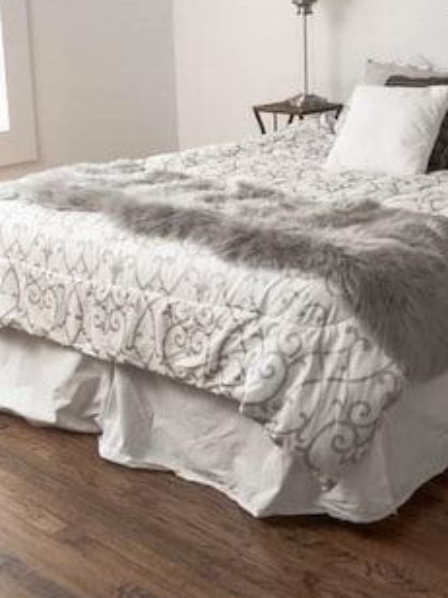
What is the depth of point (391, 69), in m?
4.289
